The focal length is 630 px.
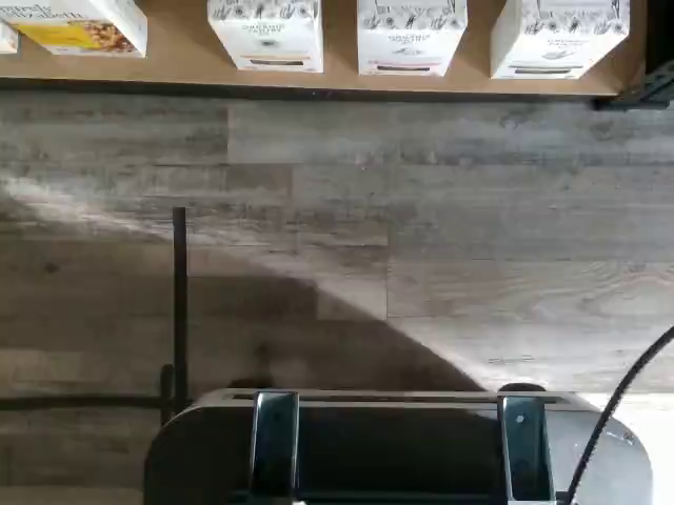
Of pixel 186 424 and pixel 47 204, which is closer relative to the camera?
pixel 186 424

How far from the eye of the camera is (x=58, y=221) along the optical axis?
97.5cm

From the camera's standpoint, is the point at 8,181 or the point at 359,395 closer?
the point at 359,395

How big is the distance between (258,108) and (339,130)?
12.8 centimetres

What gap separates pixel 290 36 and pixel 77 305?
52.7 centimetres

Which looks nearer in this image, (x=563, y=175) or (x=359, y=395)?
(x=359, y=395)

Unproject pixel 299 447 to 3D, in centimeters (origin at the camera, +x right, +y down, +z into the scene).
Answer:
(-4.5, 17.7, 61.2)

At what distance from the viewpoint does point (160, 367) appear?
0.973 metres

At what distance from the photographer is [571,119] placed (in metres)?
0.957

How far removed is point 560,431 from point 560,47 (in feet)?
1.429

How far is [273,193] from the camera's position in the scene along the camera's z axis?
96.6 cm

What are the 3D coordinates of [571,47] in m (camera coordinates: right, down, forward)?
(0.262, -0.252, 0.745)

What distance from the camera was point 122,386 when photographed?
97.5cm

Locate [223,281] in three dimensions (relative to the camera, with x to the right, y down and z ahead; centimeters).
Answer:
(-18.7, 2.6, 96.8)

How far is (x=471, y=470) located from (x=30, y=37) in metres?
0.751

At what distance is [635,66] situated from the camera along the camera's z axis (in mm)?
879

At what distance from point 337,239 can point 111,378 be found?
406 mm

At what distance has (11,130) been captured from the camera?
975 millimetres

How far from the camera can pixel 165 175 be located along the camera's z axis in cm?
97.0

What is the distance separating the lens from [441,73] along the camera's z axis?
0.872 meters

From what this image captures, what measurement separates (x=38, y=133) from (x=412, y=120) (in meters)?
0.569
